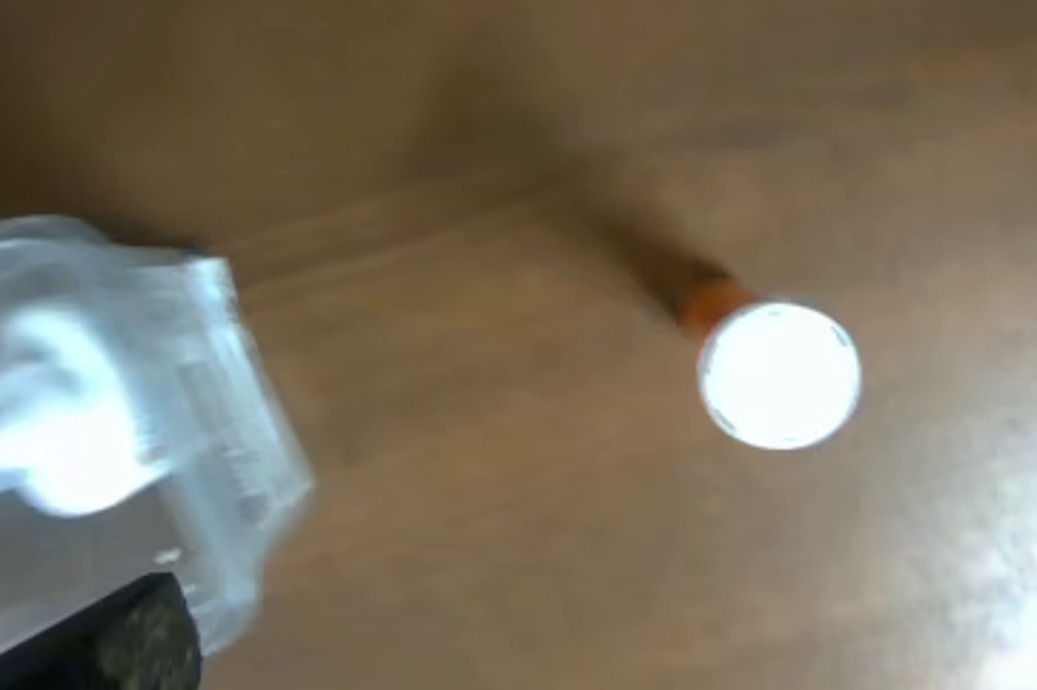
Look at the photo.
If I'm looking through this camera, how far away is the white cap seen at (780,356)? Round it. Roughly 22 cm from the viewpoint.
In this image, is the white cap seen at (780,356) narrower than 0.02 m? No.
